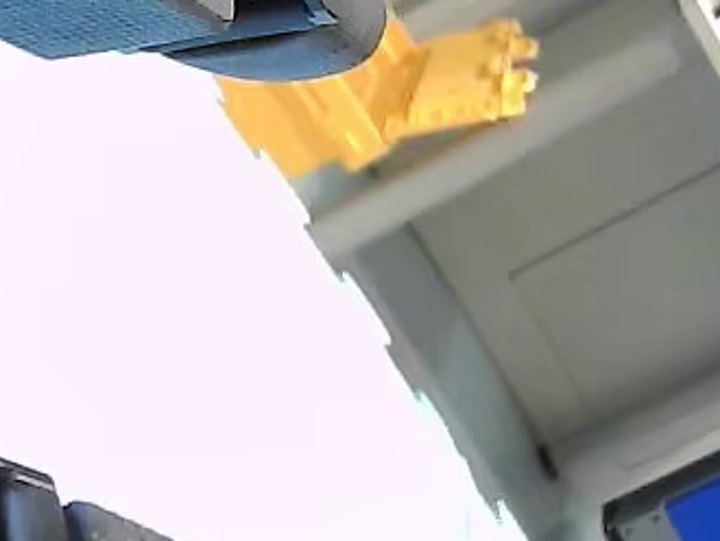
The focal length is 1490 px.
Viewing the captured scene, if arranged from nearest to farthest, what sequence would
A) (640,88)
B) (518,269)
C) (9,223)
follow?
(9,223) < (640,88) < (518,269)

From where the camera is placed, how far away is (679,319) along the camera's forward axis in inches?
97.43

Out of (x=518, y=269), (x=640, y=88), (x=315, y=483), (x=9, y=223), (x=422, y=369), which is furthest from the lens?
(x=518, y=269)

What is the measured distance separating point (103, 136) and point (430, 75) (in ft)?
4.67

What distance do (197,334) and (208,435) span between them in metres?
0.04

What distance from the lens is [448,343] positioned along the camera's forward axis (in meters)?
2.36

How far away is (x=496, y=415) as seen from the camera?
2.42 metres

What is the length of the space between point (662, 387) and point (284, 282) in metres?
2.12

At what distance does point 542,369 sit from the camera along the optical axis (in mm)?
2567

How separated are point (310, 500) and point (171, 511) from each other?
0.08m

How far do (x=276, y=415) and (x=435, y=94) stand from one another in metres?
1.34

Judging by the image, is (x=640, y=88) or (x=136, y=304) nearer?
(x=136, y=304)

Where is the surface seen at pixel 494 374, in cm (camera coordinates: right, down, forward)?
(23.2, 17.4, 251.9)

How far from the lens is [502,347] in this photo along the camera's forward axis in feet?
8.39

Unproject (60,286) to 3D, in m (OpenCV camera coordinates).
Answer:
(-0.075, 0.004, 0.369)

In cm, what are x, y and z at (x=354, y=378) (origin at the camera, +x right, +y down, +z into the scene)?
(-0.2, 3.7, 51.4)

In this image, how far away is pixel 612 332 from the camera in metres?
2.51

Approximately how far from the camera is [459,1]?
7.514 ft

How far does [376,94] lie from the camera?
1761 millimetres

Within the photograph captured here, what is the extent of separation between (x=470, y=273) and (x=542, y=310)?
0.460ft

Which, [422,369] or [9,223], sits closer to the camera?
[9,223]

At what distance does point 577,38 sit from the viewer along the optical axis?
2271mm

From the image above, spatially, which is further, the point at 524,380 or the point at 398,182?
the point at 524,380
